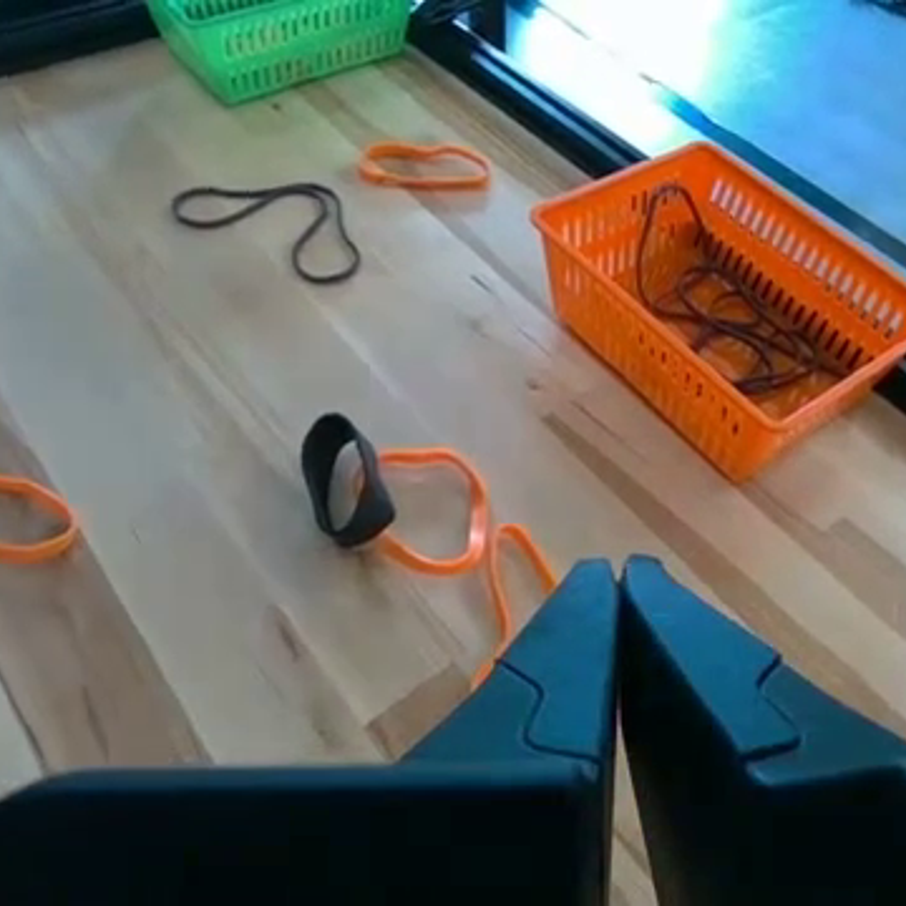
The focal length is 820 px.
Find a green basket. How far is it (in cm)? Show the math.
Position in the image: (255, 46)
Endpoints: (172, 52), (398, 52)
Apparent span = 398 - 172 = 226 px
Actual span: about 13.8 cm
Distance = focal length * actual span / apparent span = 820 * 13.8 / 226 = 50.1 cm
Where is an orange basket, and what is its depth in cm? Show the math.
Position in the image: (841, 300)
Endpoints: (630, 382), (798, 205)
Apparent span = sqrt((798 - 630)^2 + (382 - 205)^2) = 244 px
Actual span: about 11.5 cm
Distance = focal length * actual span / apparent span = 820 * 11.5 / 244 = 38.6 cm
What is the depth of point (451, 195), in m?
0.454
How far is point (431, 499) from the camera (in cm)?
33.2
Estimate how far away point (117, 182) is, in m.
0.439
